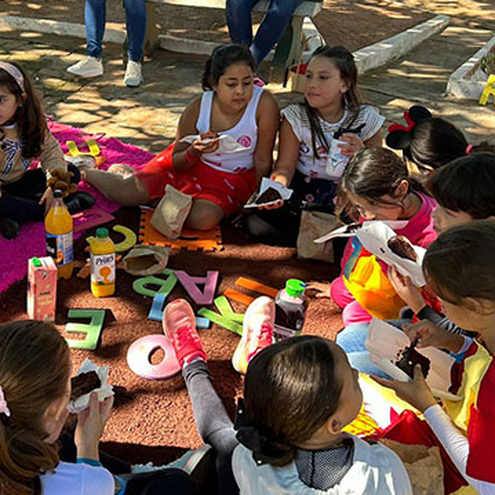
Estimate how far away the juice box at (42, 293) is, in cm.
355.5
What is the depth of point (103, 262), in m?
3.857
